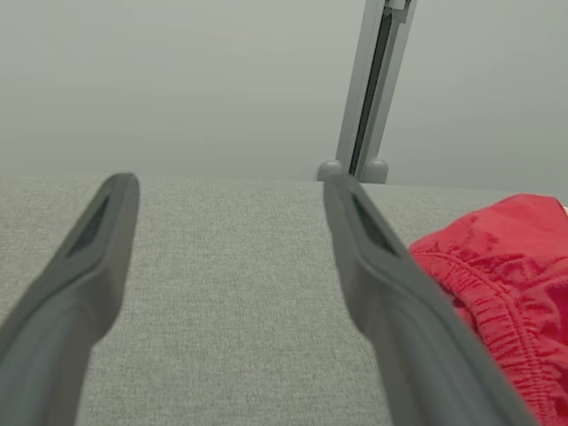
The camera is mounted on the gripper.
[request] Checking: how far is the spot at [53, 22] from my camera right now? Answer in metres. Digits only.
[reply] 0.631
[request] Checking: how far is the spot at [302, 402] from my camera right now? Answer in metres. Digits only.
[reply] 0.258
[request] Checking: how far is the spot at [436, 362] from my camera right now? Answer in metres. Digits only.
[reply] 0.070
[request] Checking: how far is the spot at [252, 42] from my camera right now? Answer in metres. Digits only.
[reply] 0.698
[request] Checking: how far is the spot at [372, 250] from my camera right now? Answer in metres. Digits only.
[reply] 0.087
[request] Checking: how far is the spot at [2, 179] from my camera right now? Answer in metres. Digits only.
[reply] 0.422
